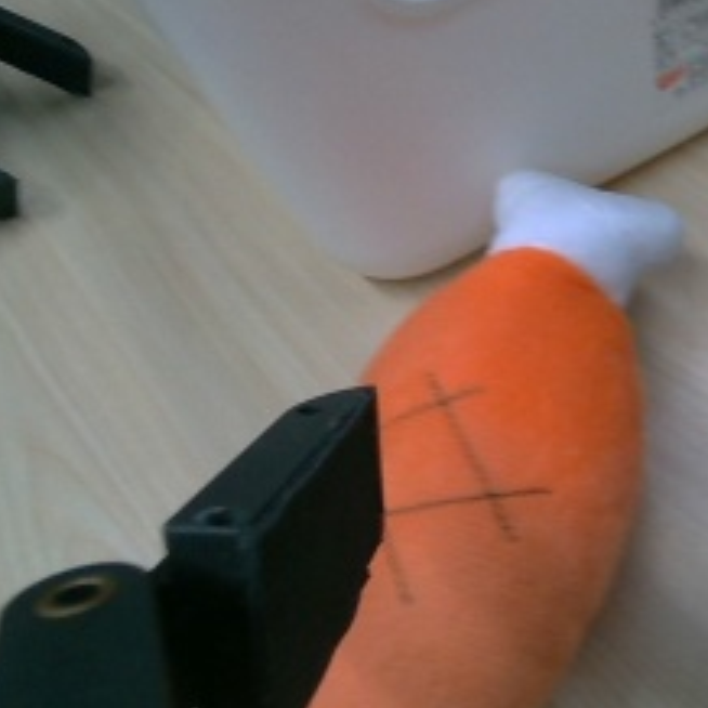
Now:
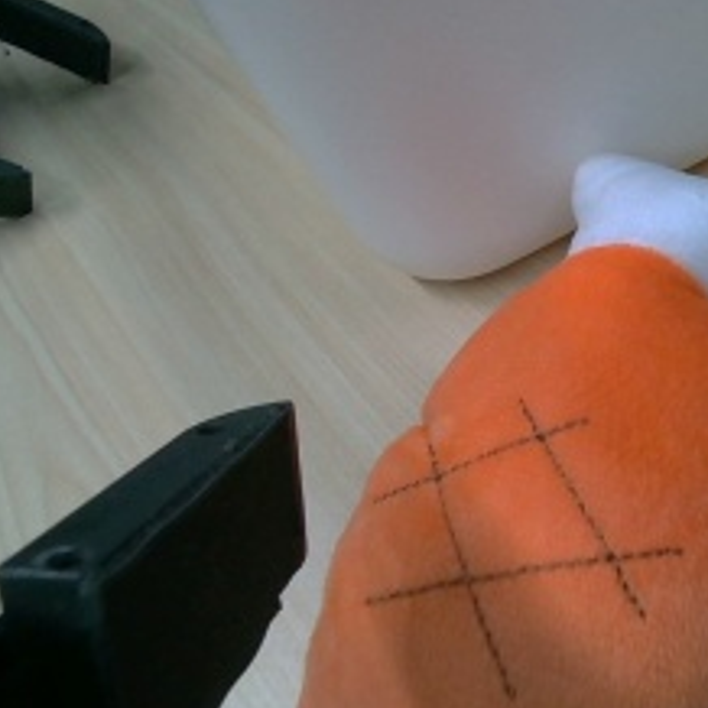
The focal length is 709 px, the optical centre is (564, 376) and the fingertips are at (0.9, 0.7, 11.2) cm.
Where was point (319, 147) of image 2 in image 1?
[273, 162]
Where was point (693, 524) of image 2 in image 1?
[560, 470]
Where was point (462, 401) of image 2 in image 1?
[385, 375]
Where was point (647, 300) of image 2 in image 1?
[542, 293]
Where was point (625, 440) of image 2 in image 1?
[510, 404]
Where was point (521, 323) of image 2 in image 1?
[437, 312]
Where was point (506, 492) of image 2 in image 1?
[413, 446]
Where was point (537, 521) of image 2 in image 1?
[435, 468]
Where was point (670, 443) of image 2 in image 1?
[547, 407]
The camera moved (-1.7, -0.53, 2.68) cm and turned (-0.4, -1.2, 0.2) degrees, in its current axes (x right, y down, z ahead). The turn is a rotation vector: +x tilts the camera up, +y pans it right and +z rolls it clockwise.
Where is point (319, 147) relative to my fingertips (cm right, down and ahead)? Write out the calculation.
Same point in image 1: (273, 162)
Lens distortion: small
With the camera's turn undone = (273, 162) rotated by (0.4, 1.2, -0.2) degrees = (289, 159)
Parallax in x = 289 - 319 = -30 px
Pixels from centre = 289 - 564 = -275 px
Depth = (focal length · move right - pixels from centre · move ahead) / parallax = (709 · (-1.7) - (-275) · 2.68) / (-30) = (-1205.3 - (-737)) / (-30) = -468.3 / (-30) = 15.6 cm
Right of the camera = (x - centre x) · depth / focal length = (319 - 564) · 15.6 / 709 = -5.4 cm
Down from the camera = (y - centre y) · depth / focal length = (147 - 376) · 15.6 / 709 = -5.0 cm
Offset = (right, down, depth) - fingertips = (-5.4, -5.0, 15.6) - (0.9, 0.7, 11.2) = (-6.3, -5.7, 4.4) cm
Between the fingers? no
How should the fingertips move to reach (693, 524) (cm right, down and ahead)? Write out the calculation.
Same point in image 1: (560, 470)
Lens distortion: small
With the camera's turn undone = (560, 470) rotated by (0.4, 1.2, -0.2) degrees = (575, 465)
Parallax in x = 575 - 693 = -118 px
Pixels from centre = 575 - 564 = 11 px
Depth = (focal length · move right - pixels from centre · move ahead) / parallax = (709 · (-1.7) - 11 · 2.68) / (-118) = (-1205.3 - 29.48) / (-118) = -1234.78 / (-118) = 10.5 cm
Right of the camera = (x - centre x) · depth / focal length = (693 - 564) · 10.5 / 709 = 1.9 cm
Down from the camera = (y - centre y) · depth / focal length = (524 - 376) · 10.5 / 709 = 2.2 cm
Offset = (right, down, depth) - fingertips = (1.9, 2.2, 10.5) - (0.9, 0.7, 11.2) = (1.0, 1.5, -0.7) cm
Between the fingers? maybe
